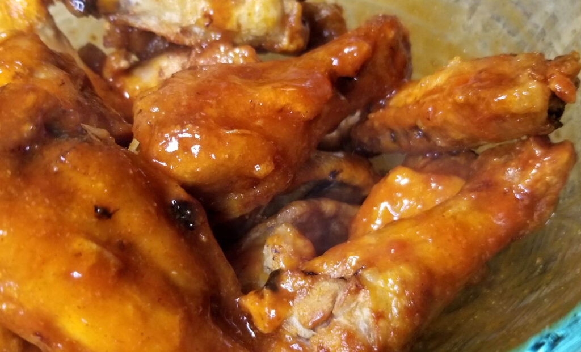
Prompt: Is the chicken wing flat at (264, 114) more than 20mm wide, edge to edge?
Options: Yes | No
Response: Yes

